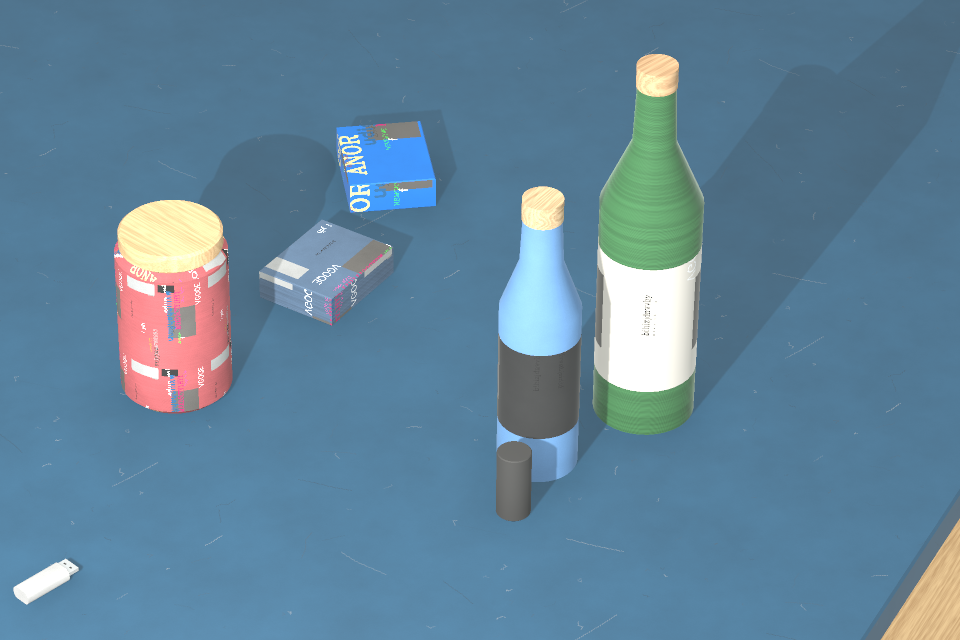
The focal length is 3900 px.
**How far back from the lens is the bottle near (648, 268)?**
Roughly 2.81 m

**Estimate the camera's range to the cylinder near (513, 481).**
Roughly 2.80 m

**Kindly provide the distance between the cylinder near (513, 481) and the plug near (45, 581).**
Roughly 0.34 m

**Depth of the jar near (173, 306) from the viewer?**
Roughly 2.85 m

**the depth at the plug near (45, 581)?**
Roughly 2.74 m

